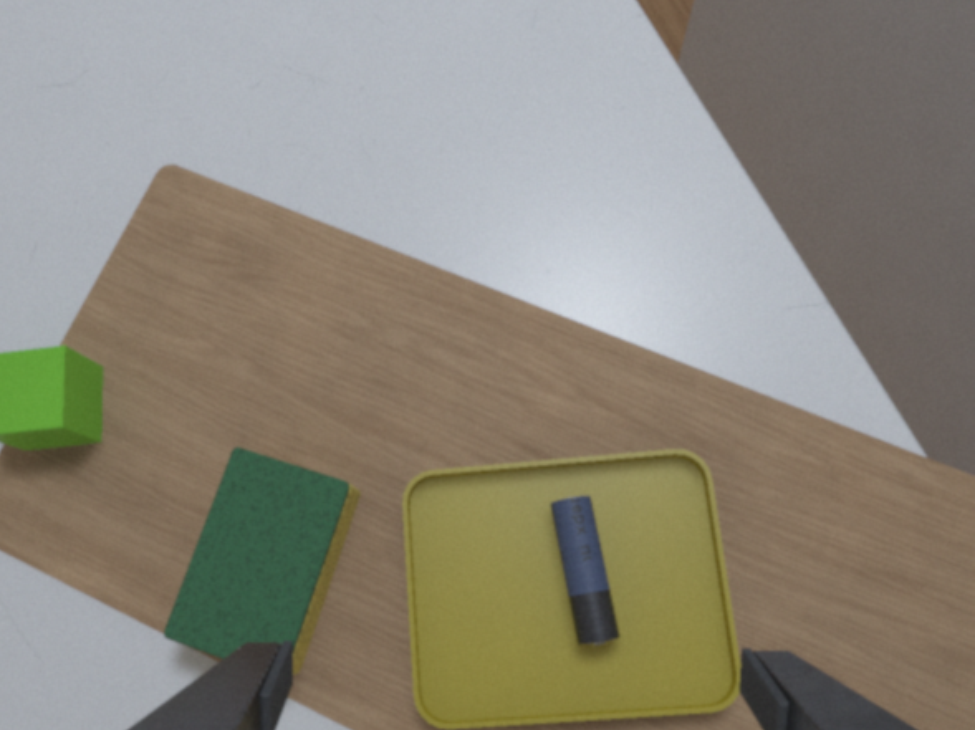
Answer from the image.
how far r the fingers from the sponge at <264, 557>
Approx. 31.1 cm

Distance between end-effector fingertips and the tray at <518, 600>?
Approx. 31.4 cm

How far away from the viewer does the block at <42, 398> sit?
Approx. 46.5 cm

